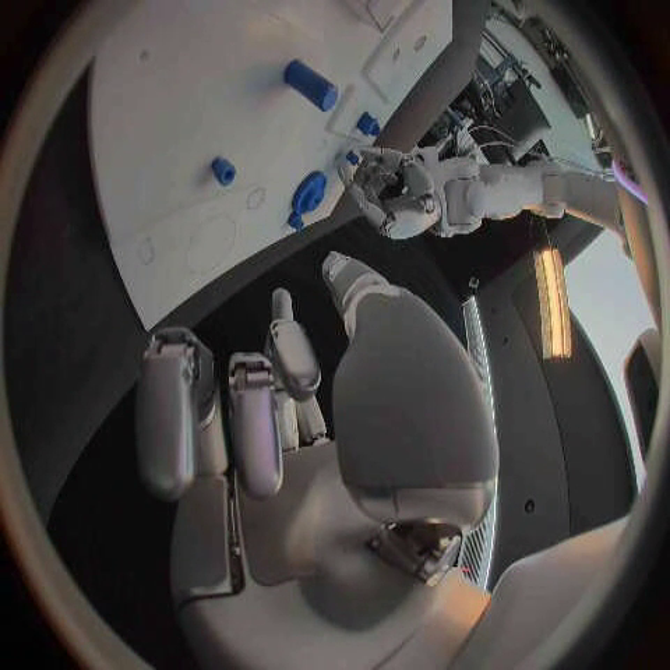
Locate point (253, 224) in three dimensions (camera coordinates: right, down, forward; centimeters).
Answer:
(-9.3, -10.7, 20.2)

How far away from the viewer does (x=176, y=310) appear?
187 millimetres

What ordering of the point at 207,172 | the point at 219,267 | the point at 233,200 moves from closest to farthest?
the point at 207,172, the point at 233,200, the point at 219,267

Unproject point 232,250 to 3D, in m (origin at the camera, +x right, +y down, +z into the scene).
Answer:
(-0.120, -0.082, 0.203)

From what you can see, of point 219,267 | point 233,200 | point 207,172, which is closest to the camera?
point 207,172

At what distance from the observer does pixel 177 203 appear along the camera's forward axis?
0.094m

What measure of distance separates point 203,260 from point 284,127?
0.437 feet

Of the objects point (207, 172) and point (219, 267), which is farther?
point (219, 267)

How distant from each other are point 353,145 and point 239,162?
0.679 feet

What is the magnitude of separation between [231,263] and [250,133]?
0.142 metres

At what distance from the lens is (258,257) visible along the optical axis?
12.09 inches

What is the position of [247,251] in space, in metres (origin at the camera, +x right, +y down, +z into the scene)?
(-0.114, -0.091, 0.236)

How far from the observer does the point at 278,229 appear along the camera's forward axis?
0.263m

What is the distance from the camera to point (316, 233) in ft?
1.524

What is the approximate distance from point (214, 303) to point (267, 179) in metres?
0.180

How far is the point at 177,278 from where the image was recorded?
0.149 meters

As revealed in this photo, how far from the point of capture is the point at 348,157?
0.227 m

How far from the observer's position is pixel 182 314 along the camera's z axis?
201 millimetres

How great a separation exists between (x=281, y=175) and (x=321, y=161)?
0.076m

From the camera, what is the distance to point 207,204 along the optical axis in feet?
0.405

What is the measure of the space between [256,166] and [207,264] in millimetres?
101

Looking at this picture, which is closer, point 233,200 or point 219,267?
point 233,200
